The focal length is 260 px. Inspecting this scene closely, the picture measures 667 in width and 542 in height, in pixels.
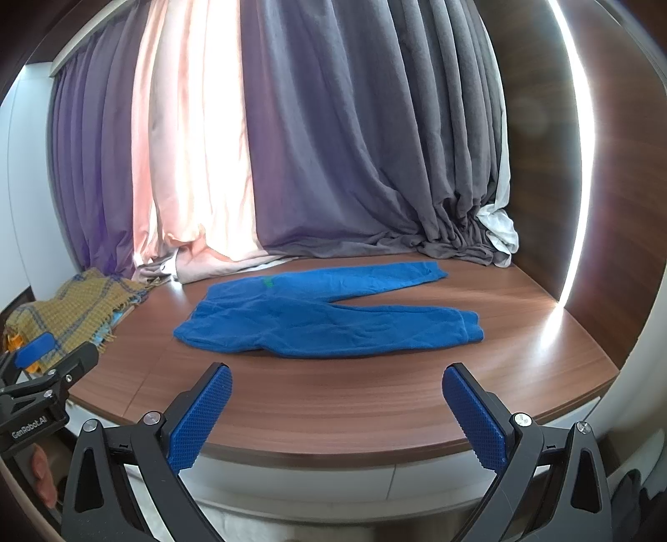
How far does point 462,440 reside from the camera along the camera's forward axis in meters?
0.243

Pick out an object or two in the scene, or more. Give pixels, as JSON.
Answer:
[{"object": "light strip", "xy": [587, 153]}]

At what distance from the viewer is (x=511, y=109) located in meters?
0.429

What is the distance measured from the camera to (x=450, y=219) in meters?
0.654

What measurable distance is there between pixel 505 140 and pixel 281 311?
2.283 ft

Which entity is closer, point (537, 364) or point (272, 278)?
point (537, 364)

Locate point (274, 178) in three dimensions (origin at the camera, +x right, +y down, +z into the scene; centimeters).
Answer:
(-16.5, -30.3, 64.7)

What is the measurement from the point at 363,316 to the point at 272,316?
179 mm

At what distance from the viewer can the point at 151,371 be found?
394 millimetres

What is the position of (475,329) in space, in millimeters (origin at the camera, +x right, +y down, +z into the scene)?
(244, 70, 398)

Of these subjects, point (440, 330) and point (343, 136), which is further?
point (343, 136)

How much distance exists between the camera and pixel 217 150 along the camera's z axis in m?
0.588

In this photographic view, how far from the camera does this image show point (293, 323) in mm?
487

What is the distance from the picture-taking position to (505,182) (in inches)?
21.03

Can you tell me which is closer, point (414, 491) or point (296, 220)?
point (414, 491)

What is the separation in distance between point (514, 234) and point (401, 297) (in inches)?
15.18

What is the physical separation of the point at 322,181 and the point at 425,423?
60.7 centimetres

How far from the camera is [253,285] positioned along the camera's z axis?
63.5cm
